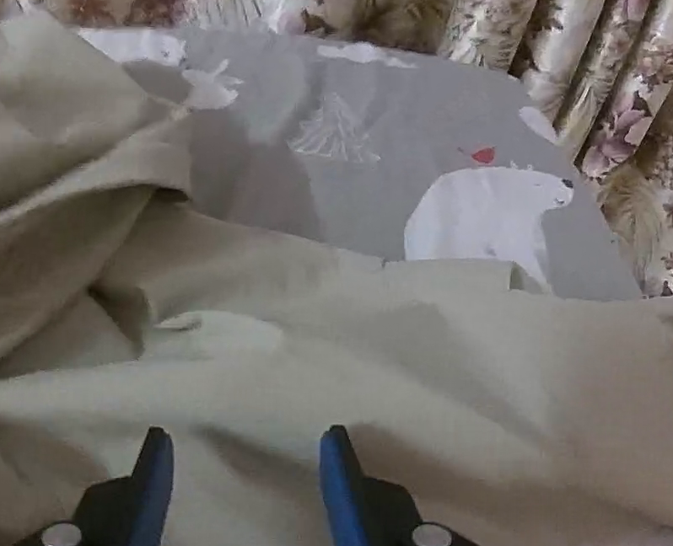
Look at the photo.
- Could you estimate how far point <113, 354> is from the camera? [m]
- 0.159 m
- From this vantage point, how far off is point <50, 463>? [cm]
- 12.7 cm
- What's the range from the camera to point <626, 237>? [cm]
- 63.0 cm
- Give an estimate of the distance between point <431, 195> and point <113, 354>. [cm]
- 18.9 cm
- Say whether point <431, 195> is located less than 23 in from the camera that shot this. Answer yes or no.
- Yes
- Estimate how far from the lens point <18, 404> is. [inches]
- 5.1 in
